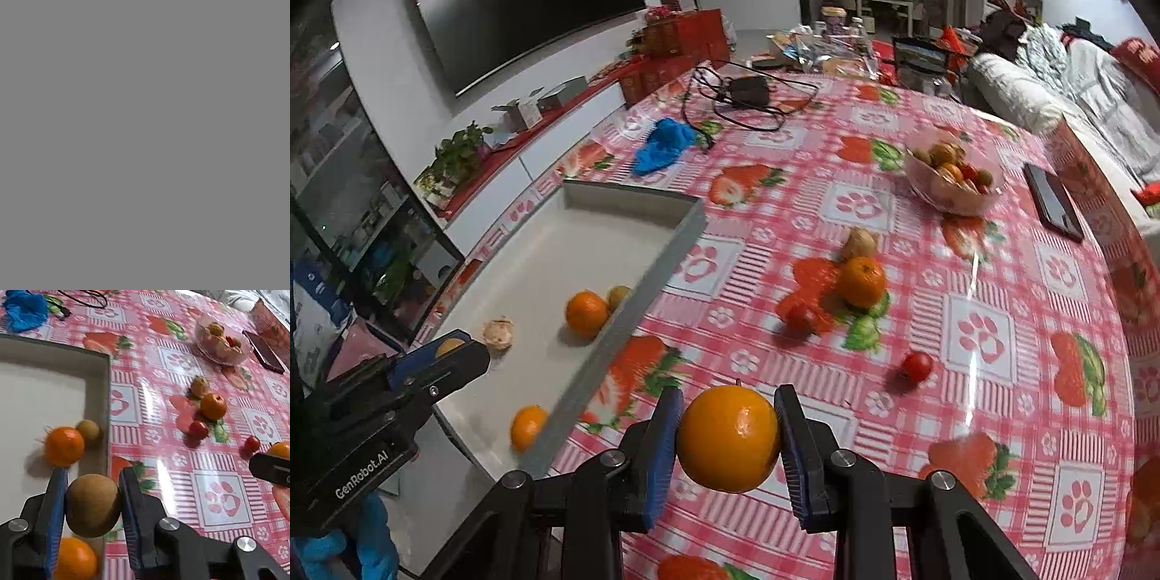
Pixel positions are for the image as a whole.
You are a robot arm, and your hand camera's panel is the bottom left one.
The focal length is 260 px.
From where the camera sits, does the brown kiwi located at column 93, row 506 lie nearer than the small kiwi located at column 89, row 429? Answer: yep
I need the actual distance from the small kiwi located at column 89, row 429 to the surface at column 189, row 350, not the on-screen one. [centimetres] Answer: 30.4 cm
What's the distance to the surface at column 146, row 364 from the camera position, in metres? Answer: 0.382 m
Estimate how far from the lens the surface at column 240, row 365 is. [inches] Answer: 19.7 in
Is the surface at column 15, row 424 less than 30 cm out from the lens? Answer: yep
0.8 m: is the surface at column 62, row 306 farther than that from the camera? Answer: nope
